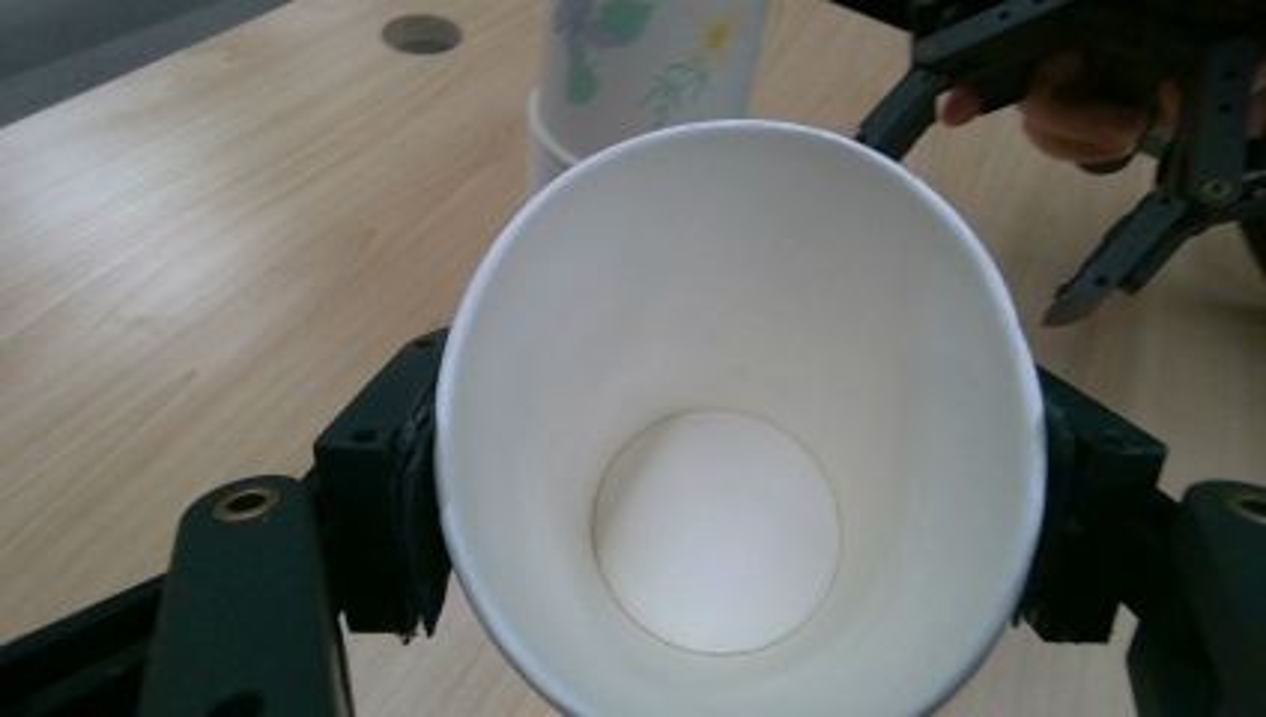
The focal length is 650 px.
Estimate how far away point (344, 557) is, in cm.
7.0
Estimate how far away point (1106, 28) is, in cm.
20.4
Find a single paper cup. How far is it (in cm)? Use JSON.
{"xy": [738, 416], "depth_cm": 13.4}
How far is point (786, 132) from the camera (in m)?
0.078
